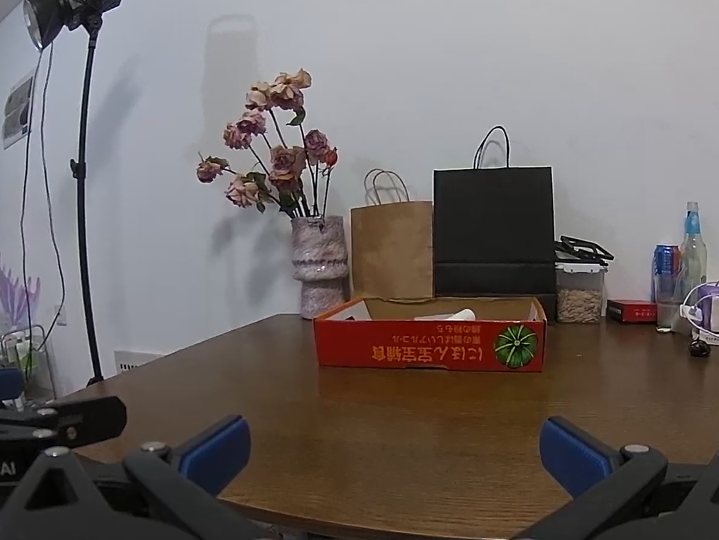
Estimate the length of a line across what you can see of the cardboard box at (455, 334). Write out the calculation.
Real size ≈ 32.1 cm
Endpoints: (315, 334), (544, 334)
Size in pixels = 544 − 315 = 229 px
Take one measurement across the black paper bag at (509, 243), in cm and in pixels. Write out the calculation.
Real size ≈ 25.1 cm
Endpoints: (433, 243), (553, 243)
Size in pixels = 553 − 433 = 120 px
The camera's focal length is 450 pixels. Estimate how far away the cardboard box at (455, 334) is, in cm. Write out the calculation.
Distance = focal length × real size / size in pixels = 450 × 32.1 / 229 = 63.1 cm
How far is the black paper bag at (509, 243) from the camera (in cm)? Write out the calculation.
Distance = focal length × real size / size in pixels = 450 × 25.1 / 120 = 94.1 cm
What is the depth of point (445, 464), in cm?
35.7
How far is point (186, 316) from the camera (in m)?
1.285
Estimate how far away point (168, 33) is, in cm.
114.2
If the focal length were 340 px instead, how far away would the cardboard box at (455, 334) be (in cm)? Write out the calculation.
Distance = focal length × real size / size in pixels = 340 × 32.1 / 229 = 47.7 cm
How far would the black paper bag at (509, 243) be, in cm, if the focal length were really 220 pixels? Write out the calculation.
Distance = focal length × real size / size in pixels = 220 × 25.1 / 120 = 46.0 cm
